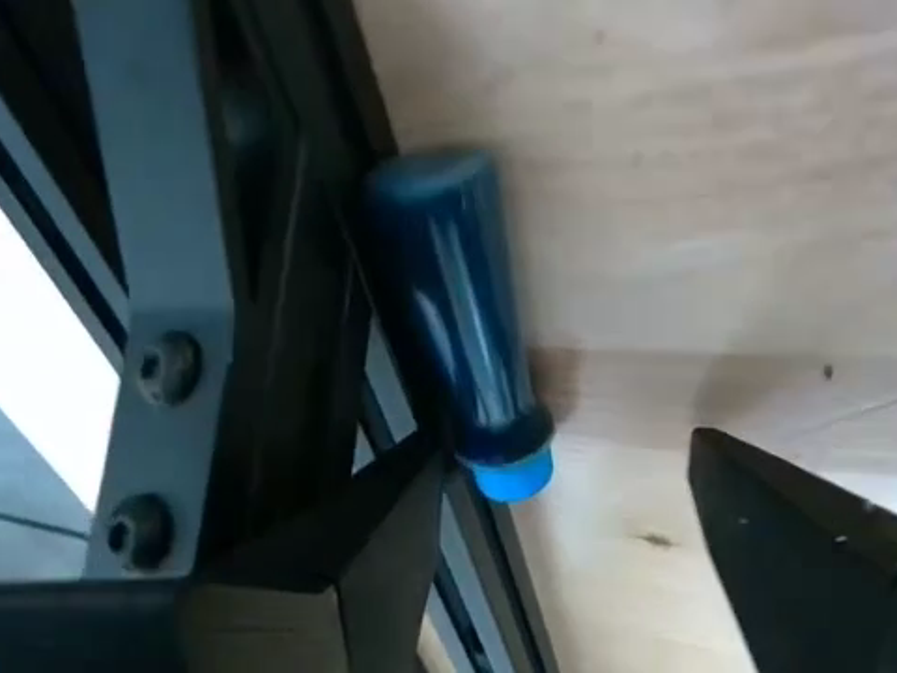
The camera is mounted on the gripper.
vertical distance from gripper axis to the light blue cap near column 514, row 475 (end-effector frame)? Give it in centimetres. No need to be exact. Write numbers in words.
One centimetre down

What left/right and up/down correction puts the black frame rail near column 165, row 225 dead ahead of the jaws? Give it in centimetres. No need to be exact. Write numbers in words.
Five centimetres to the left, four centimetres up

How far off is the black frame rail near column 165, row 225 from whoever took this picture? Give it in centimetres. No need to be exact. Write numbers in words.
Seven centimetres

